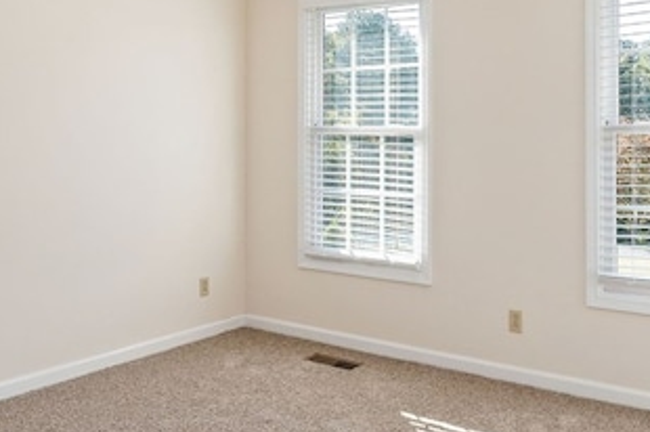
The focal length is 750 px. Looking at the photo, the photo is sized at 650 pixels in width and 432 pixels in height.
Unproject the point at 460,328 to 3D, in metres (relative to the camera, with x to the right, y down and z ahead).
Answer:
(0.75, 0.61, 4.19)

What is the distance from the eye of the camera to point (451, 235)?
4.19 metres

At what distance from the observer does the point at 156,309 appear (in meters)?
4.57

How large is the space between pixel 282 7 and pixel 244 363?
2.26 metres

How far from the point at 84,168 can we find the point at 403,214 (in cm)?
182

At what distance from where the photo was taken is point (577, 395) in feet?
12.4

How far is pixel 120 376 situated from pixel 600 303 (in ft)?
8.27

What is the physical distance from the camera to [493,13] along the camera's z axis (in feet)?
12.8

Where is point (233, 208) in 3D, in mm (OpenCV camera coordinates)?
(-609, -58, 5055)

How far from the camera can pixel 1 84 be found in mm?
3681

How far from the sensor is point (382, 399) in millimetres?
3770

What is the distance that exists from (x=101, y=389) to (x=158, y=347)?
66cm

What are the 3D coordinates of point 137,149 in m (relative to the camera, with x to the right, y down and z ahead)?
(-1.09, -0.39, 4.38)

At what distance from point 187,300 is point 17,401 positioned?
124cm

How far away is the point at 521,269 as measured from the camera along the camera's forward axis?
3.94 meters

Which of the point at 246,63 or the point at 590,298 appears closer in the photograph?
the point at 590,298

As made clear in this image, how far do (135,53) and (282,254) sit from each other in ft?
5.23

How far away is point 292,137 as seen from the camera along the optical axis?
4.87 meters

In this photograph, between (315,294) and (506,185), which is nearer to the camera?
(506,185)

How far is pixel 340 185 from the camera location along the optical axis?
15.4ft
